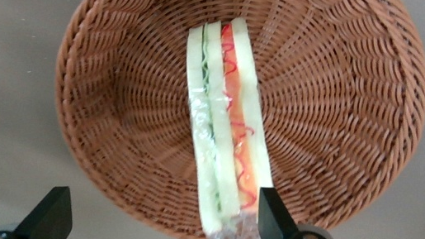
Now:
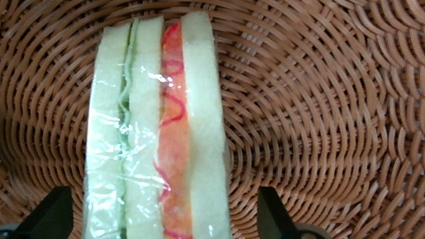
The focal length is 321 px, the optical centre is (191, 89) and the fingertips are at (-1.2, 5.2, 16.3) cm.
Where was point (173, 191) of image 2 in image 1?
[234, 102]
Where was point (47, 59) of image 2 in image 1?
[153, 49]
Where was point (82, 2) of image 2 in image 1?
[173, 16]
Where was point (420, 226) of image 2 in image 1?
[381, 138]
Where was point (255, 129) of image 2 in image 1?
[273, 82]
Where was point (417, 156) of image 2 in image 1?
[370, 93]
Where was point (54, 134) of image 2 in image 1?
[154, 93]
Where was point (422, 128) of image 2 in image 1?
[370, 75]
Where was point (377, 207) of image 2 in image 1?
[353, 129]
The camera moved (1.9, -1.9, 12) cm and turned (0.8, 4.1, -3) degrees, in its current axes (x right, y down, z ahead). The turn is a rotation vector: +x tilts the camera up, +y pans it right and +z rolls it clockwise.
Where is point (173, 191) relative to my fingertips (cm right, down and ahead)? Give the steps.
In image 1: (234, 102)
Lens distortion: small
With the camera's turn undone = (234, 102) rotated by (-0.8, -4.1, 3) degrees = (210, 108)
Parallax in y = 108 − 191 = -83 px
Pixels from centre = 108 − 89 = 19 px
Depth = (focal length × move down − pixels from centre × move ahead) / parallax = (321 × (-1.9) − 19 × 12) / (-83) = (-609.9 − 228) / (-83) = -837.9 / (-83) = 10.1 cm
Right of the camera = (x − centre x) × depth / focal length = (173 − 191) × 10.1 / 321 = -0.6 cm
Down from the camera = (y − centre y) × depth / focal length = (191 − 89) × 10.1 / 321 = 3.2 cm
From the fingertips = (right, down, depth) − fingertips = (-0.6, 3.2, 10.1) − (-1.2, 5.2, 16.3) = (0.6, -2.0, -6.2) cm
Between the fingers? no
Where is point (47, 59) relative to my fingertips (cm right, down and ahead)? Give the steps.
In image 1: (153, 49)
Lens distortion: small
With the camera's turn undone = (153, 49) rotated by (-0.8, -4.1, 3) degrees = (132, 51)
Parallax in x = 132 − 47 = 85 px
Pixels from centre = 132 − 191 = -59 px
Depth = (focal length × move right − pixels from centre × move ahead) / parallax = (321 × 1.9 − (-59) × 12) / 85 = (609.9 − (-708)) / 85 = 1317.9 / 85 = 15.5 cm
Right of the camera = (x − centre x) × depth / focal length = (47 − 191) × 15.5 / 321 = -7.0 cm
Down from the camera = (y − centre y) × depth / focal length = (59 − 89) × 15.5 / 321 = -1.4 cm
From the fingertips = (right, down, depth) − fingertips = (-7.0, -1.4, 15.5) − (-1.2, 5.2, 16.3) = (-5.8, -6.6, -0.8) cm
Between the fingers? no
